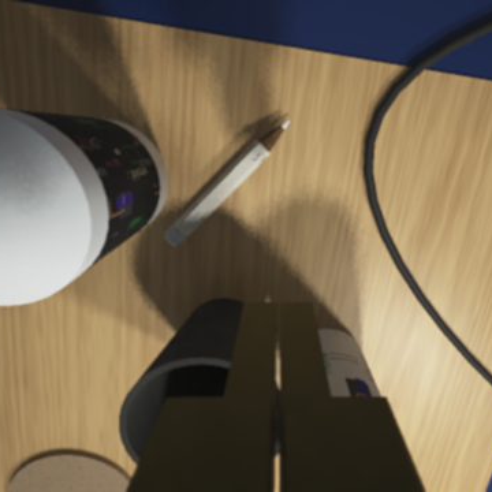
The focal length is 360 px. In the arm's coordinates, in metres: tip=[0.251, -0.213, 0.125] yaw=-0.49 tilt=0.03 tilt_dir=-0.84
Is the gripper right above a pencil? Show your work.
Pencil: pixel (223, 186)
Spot straight below the gripper: (274, 240)
Offset right in the image: about -0.027 m
Offset up in the image: about 0.032 m
Image right, in the arm's axes = (cos(yaw), sin(yaw)) = (cos(-0.49), sin(-0.49)) = (0.882, -0.471)
Image up, in the arm's axes = (-sin(yaw), cos(yaw)) = (0.471, 0.882)
Move = offset right * image right + offset up * image up = -0.027 * (0.882, -0.471) + 0.032 * (0.471, 0.882) = (-0.009, 0.041) m
New position = tip + move = (0.251, -0.213) + (-0.009, 0.041) = (0.242, -0.172) m
Length of the move = sqrt((-0.009)^2 + 0.041^2) = 0.042 m
Lined up (within 0.02 m)? 0.042 >= 0.02, so no
